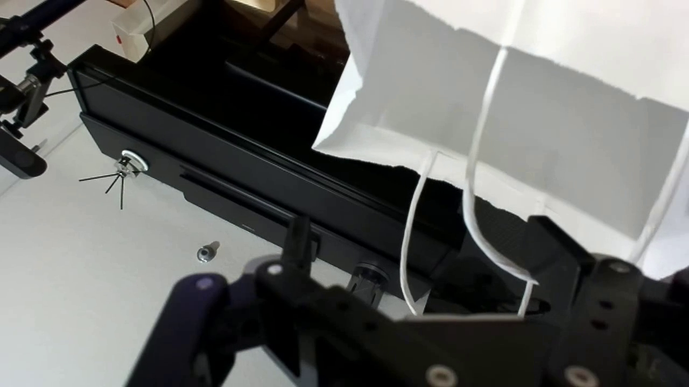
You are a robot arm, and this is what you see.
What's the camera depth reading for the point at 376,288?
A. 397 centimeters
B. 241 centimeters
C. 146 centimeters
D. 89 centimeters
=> C
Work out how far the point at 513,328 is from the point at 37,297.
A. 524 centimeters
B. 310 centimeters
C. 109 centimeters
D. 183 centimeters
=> D
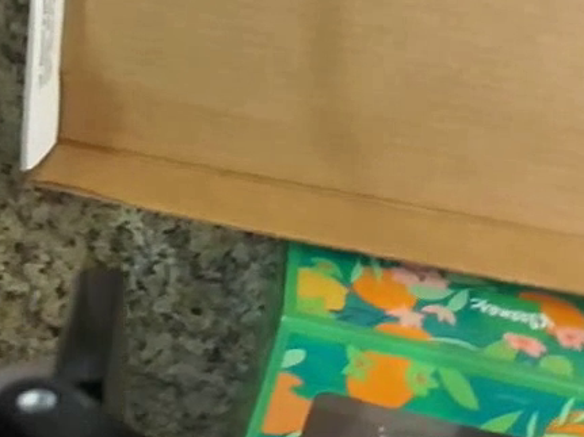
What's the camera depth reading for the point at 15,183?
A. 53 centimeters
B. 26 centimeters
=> A
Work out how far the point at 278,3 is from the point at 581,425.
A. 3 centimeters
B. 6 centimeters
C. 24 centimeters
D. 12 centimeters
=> C
